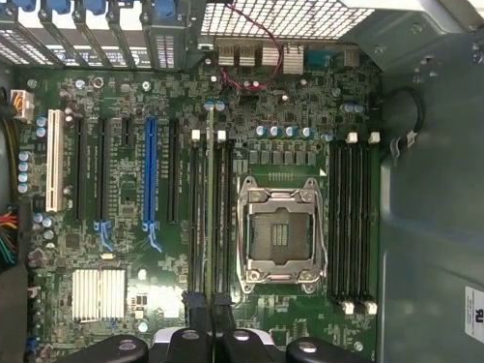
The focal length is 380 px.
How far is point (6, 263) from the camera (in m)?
0.30
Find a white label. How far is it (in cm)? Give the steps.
Location: (475, 316)
Endpoints: (475, 289), (475, 339)
Size in pixels = 339 - 289 = 50 px
True size ~ 2.9 cm
Distance from the camera = focal length * true size / size in pixels = 380 * 2.9 / 50 = 22.0 cm
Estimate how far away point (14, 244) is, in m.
0.31
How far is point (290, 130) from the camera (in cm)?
33.5
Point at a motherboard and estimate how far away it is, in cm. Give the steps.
Location: (128, 153)
Endpoints: (34, 215), (377, 207)
Size in pixels = sqrt((377 - 34)**2 + (215 - 207)**2) = 343 px
True size ~ 30.5 cm
Distance from the camera = focal length * true size / size in pixels = 380 * 30.5 / 343 = 33.8 cm
